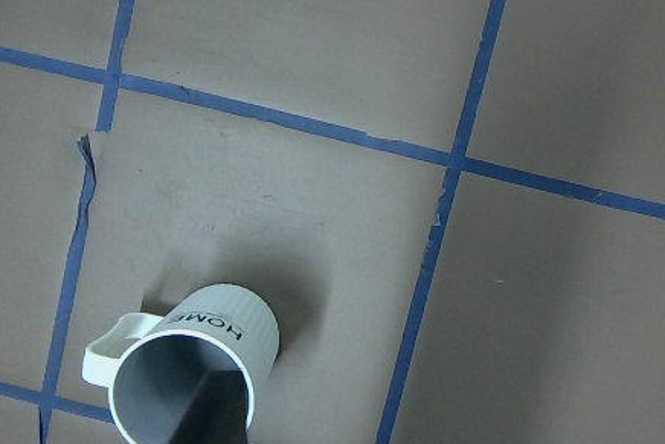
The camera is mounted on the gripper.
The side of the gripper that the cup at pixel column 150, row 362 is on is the left.
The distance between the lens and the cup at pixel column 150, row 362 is 452 millimetres.
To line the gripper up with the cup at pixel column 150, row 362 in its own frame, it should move 175 millimetres left and 120 millimetres down.
